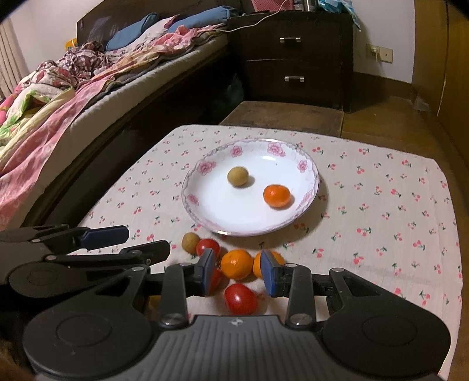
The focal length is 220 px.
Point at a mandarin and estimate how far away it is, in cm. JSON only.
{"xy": [277, 195], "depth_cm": 27.1}
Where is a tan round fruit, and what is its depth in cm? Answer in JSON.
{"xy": [238, 176], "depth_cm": 31.3}
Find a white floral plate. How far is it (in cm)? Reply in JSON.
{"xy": [205, 214], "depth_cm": 28.9}
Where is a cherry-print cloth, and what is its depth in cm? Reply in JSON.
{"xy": [381, 205], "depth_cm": 25.5}
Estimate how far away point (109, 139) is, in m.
0.43
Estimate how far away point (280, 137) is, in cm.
38.6
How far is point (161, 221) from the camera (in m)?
0.31
